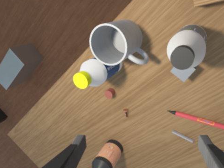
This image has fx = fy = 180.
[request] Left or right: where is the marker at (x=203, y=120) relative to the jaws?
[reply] right
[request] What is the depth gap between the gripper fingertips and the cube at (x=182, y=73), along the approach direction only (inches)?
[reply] 9.5 in
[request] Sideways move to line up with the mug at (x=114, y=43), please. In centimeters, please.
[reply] left: 6.2 cm
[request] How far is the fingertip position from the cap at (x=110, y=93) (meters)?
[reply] 0.341 m
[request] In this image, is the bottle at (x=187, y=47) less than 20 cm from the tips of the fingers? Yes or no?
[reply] yes
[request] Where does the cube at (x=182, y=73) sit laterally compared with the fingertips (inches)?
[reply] right: 3.1 in
